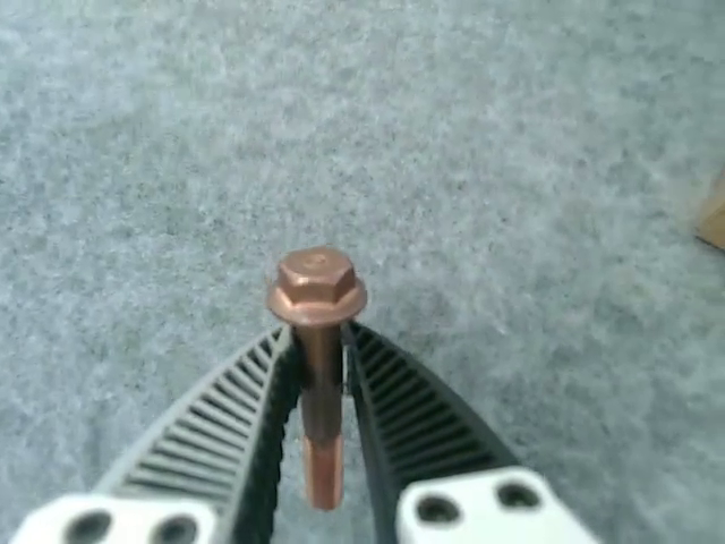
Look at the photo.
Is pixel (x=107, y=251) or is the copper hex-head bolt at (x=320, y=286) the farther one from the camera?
Out of pixel (x=107, y=251) and the copper hex-head bolt at (x=320, y=286), the one further from the camera is pixel (x=107, y=251).
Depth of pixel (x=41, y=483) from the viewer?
Pixel (x=41, y=483) appears at a camera distance of 164 mm.
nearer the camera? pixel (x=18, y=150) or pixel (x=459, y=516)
Of pixel (x=18, y=150) and pixel (x=459, y=516), the one in front from the camera's view is pixel (x=459, y=516).
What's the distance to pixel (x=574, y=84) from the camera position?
Pixel (x=574, y=84) lies at roughly 227 mm from the camera.
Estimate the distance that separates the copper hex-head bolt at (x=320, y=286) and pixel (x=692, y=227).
Measured in 3D, the distance from the copper hex-head bolt at (x=320, y=286) to pixel (x=692, y=227) is 162 mm.
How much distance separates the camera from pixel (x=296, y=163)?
Looking through the camera, pixel (x=296, y=163) is about 215 mm away.
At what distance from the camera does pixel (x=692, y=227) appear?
Pixel (x=692, y=227) lies at roughly 195 mm from the camera.
